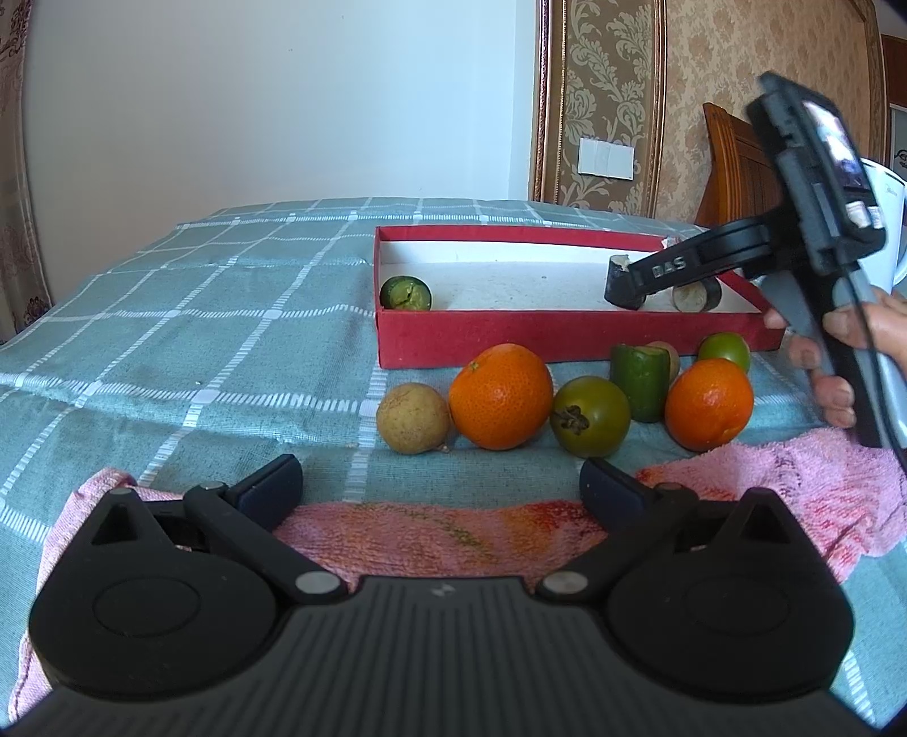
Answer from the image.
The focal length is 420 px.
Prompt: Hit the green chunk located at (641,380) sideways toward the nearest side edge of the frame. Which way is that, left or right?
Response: right

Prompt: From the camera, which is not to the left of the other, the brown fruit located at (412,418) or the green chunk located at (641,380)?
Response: the green chunk

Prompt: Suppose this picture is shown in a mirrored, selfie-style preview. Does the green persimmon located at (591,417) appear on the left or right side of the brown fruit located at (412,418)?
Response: left

